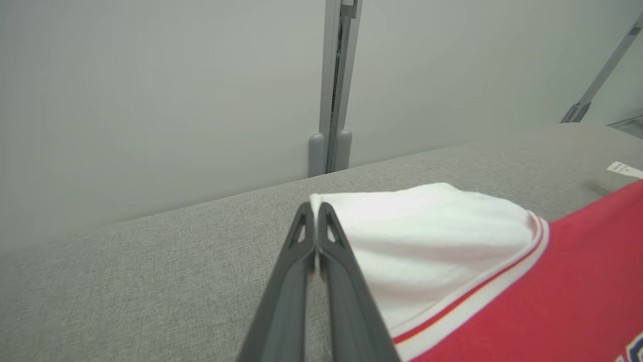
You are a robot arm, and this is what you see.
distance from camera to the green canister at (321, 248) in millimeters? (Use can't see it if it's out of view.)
can't see it
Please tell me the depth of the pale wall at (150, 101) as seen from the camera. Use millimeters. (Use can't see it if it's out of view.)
~406 mm
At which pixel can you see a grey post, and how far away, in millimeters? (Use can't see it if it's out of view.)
(329, 75), 497 mm
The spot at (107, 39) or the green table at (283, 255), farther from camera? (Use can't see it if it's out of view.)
can't see it
